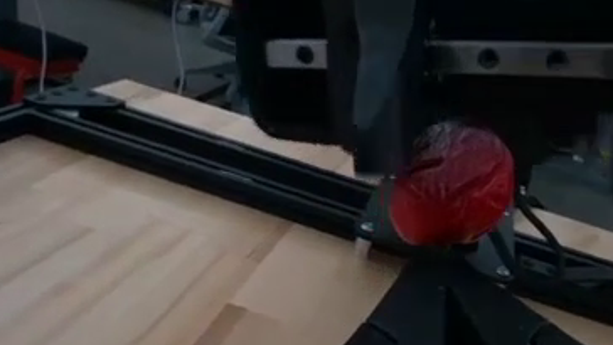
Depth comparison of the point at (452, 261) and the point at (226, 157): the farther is the point at (226, 157).
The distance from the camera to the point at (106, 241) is 391 mm.
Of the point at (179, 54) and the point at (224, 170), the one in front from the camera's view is the point at (224, 170).
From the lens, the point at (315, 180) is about 498 mm away.
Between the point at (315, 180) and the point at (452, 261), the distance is 401 mm.
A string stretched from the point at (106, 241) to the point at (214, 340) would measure 119 mm.
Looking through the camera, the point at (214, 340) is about 321 mm away.
